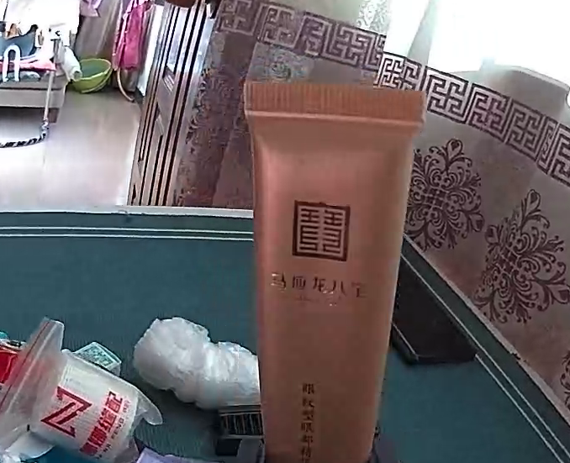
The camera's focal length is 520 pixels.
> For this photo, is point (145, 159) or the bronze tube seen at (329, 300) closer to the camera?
The bronze tube seen at (329, 300)
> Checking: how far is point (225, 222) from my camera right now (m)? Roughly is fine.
0.50 m
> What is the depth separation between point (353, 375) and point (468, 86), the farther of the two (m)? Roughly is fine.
0.43 m
